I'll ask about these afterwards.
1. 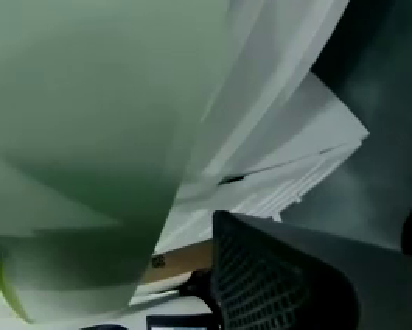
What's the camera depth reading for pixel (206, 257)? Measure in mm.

Approximately 834 mm.

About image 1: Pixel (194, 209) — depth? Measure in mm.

412 mm.

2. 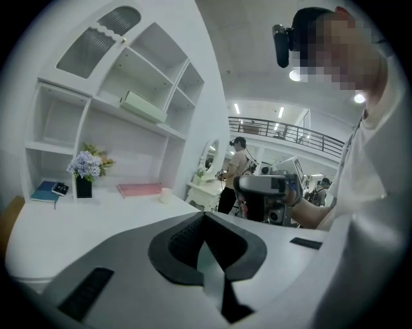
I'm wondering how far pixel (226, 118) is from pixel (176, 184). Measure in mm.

Estimated: 1776 mm.

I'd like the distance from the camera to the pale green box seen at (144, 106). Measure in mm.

I'd say 376 mm.

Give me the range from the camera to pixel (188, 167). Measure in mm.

Close to 1293 mm.

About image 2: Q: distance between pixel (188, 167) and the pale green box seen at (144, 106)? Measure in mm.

Best guess: 971 mm.

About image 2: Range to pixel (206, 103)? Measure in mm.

I'd say 1221 mm.

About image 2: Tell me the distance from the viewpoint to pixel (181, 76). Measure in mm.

Maybe 553 mm.

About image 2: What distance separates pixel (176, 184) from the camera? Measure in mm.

That's 854 mm.

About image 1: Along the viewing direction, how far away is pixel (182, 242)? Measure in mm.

That's 681 mm.

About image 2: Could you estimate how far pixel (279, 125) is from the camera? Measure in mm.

Pixel (279, 125) sits about 3455 mm away.

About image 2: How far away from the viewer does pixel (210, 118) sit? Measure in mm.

The depth is 1431 mm.

